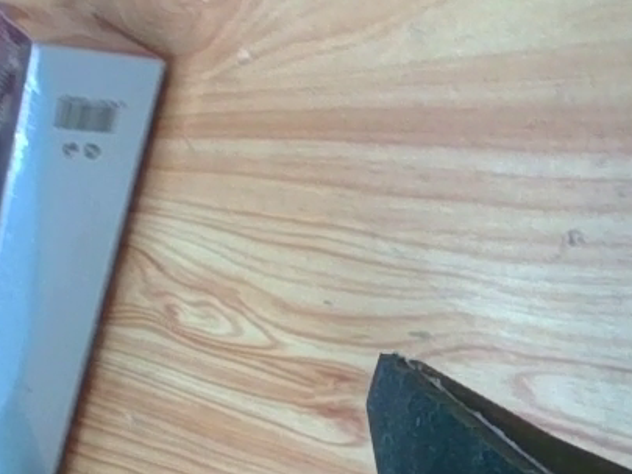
- Range to the spot at pixel <484, 326>?
a. 727 mm
b. 395 mm
c. 214 mm
d. 1340 mm
- c. 214 mm
- Which is farther from the spot the photo was taken from, the spot at pixel <582, 24> or the spot at pixel <370, 195>?
a. the spot at pixel <582, 24>
b. the spot at pixel <370, 195>
- b. the spot at pixel <370, 195>
- At what distance from the camera does the spot at pixel <358, 52> appear?
a. 58 mm
b. 118 mm
c. 239 mm
d. 29 mm
- c. 239 mm
- Need the closer of the spot at pixel <178, 99> and the spot at pixel <589, 38> to the camera.
a. the spot at pixel <589, 38>
b. the spot at pixel <178, 99>
- a. the spot at pixel <589, 38>
- Find the depth of the spot at pixel <606, 362>.
a. 130 mm
b. 196 mm
c. 86 mm
- b. 196 mm
